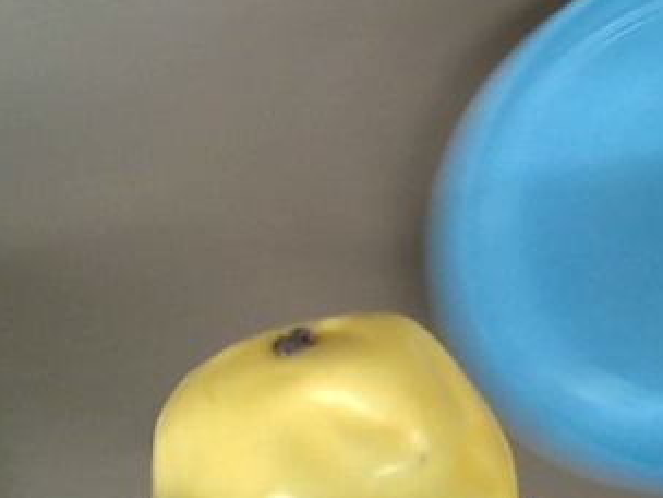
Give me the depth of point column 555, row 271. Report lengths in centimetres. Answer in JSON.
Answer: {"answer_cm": 30.2}
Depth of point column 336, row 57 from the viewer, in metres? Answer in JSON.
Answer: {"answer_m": 0.292}
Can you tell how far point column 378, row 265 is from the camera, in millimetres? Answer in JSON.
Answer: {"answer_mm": 321}
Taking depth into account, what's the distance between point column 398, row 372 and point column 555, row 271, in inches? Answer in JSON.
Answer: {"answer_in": 7.1}
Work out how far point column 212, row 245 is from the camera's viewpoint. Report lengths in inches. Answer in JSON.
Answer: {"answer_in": 12.9}
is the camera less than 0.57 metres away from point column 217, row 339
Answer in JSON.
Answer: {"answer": true}
